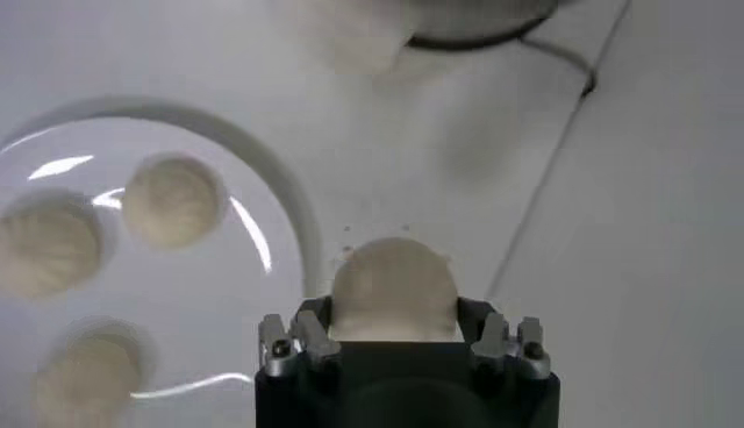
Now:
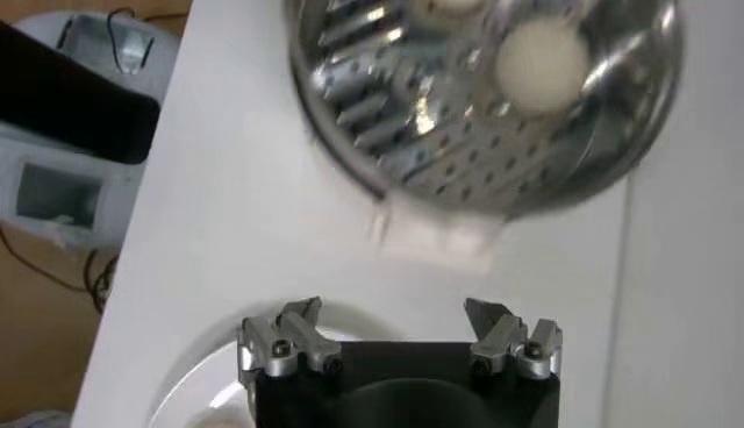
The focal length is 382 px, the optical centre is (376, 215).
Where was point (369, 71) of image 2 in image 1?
out of view
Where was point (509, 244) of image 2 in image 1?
[416, 145]
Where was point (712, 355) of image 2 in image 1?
[552, 310]
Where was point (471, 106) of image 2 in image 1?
out of view
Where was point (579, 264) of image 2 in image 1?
[474, 190]
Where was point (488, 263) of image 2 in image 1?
[389, 154]
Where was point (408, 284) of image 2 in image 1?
[301, 143]
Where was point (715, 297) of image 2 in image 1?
[577, 264]
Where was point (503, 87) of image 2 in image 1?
out of view
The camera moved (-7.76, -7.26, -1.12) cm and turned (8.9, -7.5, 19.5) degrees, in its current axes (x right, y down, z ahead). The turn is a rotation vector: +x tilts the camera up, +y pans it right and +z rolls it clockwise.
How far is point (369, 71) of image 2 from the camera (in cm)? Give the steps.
Same point in image 1: out of view, so can't triangulate
Depth ≈ 32.1 cm
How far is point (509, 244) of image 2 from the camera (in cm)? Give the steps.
Same point in image 1: (416, 145)
Lens distortion: small
With the camera's turn undone = (416, 145) rotated by (-8.9, 7.5, -19.5) degrees = (449, 186)
Parallax in x = 449 − 509 = -60 px
Pixels from centre = 449 − 376 = 73 px
Depth = (focal length × move right − pixels from centre × move ahead) ÷ parallax = (382 × (-7.76) − 73 × (-1.12)) ÷ (-60) = (-2964.32 − (-81.76)) ÷ (-60) = -2882.56 ÷ (-60) = 48.0 cm
